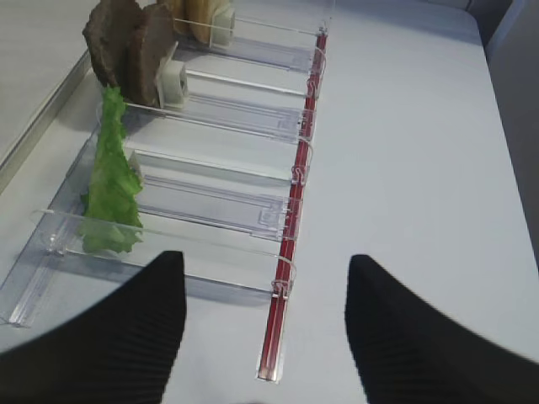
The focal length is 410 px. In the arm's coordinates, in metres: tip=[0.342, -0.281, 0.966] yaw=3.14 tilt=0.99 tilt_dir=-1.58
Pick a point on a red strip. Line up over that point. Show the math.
Red strip: at (290, 244)
Spot straight below the gripper: (262, 384)
Gap right in the picture ~ 0.021 m
Gap up in the picture ~ 0.102 m
Picture right, in the arm's axes = (cos(yaw), sin(yaw)) = (cos(3.14), sin(3.14)) = (-1.000, 0.002)
Picture up, in the arm's axes = (-sin(yaw), cos(yaw)) = (-0.002, -1.000)
Move = gap right * picture right + gap up * picture up = 0.021 * (-1.000, 0.002) + 0.102 * (-0.002, -1.000) = (-0.021, -0.102) m
Goal = tip + move = (0.342, -0.281) + (-0.021, -0.102) = (0.321, -0.383) m
Length of the move = sqrt((-0.021)**2 + (-0.102)**2) = 0.104 m
Lined up already (within 0.02 m)? 0.104 >= 0.02, so no
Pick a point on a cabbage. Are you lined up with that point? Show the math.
Cabbage: at (110, 182)
Spot straight below the gripper: (262, 384)
Gap right in the picture ~ -0.098 m
Gap up in the picture ~ 0.104 m
Picture right, in the arm's axes = (cos(yaw), sin(yaw)) = (cos(3.14), sin(3.14)) = (-1.000, 0.002)
Picture up, in the arm's axes = (-sin(yaw), cos(yaw)) = (-0.002, -1.000)
Move = gap right * picture right + gap up * picture up = -0.098 * (-1.000, 0.002) + 0.104 * (-0.002, -1.000) = (0.098, -0.104) m
Goal = tip + move = (0.342, -0.281) + (0.098, -0.104) = (0.440, -0.385) m
Length of the move = sqrt(0.098**2 + (-0.104)**2) = 0.143 m
Lined up (within 0.02 m)? 0.143 >= 0.02, so no
